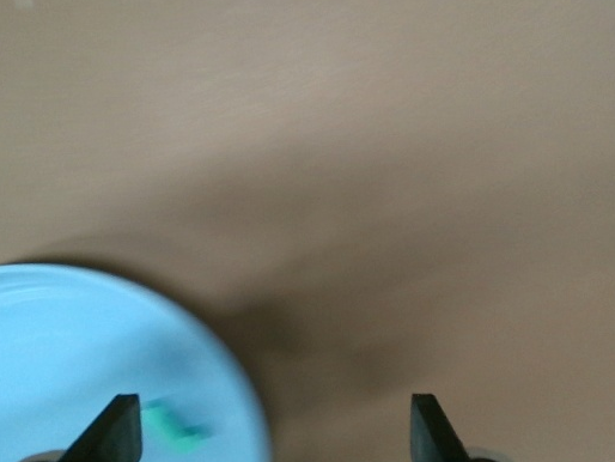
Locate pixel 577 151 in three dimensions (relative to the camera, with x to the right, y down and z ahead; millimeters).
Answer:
(138, -41, 235)

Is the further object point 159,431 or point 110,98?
point 159,431

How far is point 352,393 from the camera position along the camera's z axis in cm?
24.5

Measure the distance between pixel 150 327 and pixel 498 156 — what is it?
0.622 ft

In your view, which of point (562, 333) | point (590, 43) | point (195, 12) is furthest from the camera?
point (562, 333)

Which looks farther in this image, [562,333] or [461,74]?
[562,333]

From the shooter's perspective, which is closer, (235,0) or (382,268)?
(235,0)

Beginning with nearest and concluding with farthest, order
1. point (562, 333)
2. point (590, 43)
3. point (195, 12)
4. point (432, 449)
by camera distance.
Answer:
point (432, 449), point (195, 12), point (590, 43), point (562, 333)

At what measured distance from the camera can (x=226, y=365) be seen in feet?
0.706

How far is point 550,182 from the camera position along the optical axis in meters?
0.236

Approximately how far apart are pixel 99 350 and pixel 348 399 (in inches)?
5.03

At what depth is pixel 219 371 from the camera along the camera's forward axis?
0.721 feet

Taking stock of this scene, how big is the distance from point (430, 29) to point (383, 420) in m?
0.200

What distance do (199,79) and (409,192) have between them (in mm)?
113

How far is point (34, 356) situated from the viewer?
0.220 meters

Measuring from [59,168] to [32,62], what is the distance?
0.154ft

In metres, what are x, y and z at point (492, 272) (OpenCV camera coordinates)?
(0.096, 0.022, 0.241)

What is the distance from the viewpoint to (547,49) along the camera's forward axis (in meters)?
0.225

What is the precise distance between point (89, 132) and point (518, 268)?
22.2cm

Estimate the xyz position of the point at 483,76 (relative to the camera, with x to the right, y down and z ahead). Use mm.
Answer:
(86, -75, 224)

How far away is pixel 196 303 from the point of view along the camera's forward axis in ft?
0.748

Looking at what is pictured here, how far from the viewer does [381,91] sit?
0.220 m

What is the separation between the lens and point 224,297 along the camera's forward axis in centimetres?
22.9
